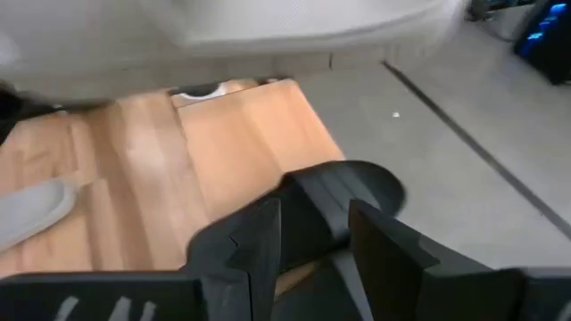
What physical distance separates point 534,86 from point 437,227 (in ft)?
5.12

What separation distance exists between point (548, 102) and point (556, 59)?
381 millimetres

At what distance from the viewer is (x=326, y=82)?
6.625ft

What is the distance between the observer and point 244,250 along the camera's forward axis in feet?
0.22

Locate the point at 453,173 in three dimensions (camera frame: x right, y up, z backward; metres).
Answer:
(0.933, -0.067, -1.649)

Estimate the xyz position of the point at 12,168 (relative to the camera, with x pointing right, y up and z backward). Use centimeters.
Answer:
(-52.8, -1.4, -54.1)

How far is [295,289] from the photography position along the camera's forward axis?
0.925 ft

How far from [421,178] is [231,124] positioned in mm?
1445

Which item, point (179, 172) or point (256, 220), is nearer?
point (256, 220)

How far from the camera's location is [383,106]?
1.92m

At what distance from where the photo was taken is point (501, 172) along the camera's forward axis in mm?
1676

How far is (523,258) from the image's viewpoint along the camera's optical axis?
1391 millimetres

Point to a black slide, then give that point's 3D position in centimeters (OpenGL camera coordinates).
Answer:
(343,193), at (5.8, -3.4, -31.4)

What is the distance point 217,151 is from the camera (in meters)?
0.40

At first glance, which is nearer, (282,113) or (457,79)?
(282,113)

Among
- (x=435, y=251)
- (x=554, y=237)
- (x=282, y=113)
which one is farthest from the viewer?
(x=554, y=237)

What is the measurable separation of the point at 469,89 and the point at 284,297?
2311 millimetres

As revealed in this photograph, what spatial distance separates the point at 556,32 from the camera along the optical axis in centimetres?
208.4
